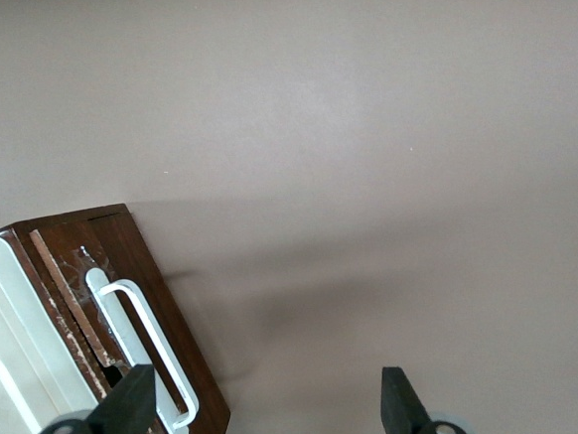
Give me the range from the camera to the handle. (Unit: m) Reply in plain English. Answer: The handle has a depth from the camera of 0.392 m.
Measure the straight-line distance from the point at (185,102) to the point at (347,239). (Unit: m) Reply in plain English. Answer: The Euclidean distance from the point at (185,102) to the point at (347,239) measures 0.286 m.
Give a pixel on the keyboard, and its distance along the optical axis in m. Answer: The camera can't see the keyboard from here.
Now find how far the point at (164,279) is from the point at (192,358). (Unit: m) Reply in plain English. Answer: The vector from the point at (192,358) to the point at (164,279) has a length of 0.119 m.
